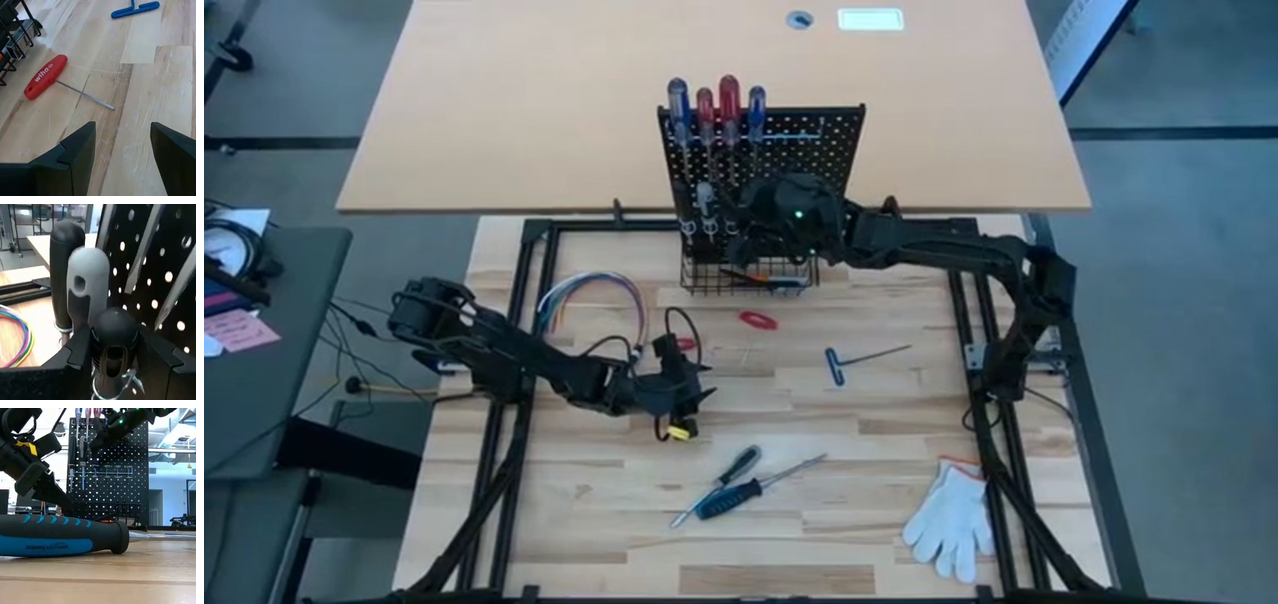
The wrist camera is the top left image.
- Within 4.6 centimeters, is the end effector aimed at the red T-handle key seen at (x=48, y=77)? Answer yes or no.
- No.
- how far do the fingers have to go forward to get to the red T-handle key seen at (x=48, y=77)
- About 13 centimeters.
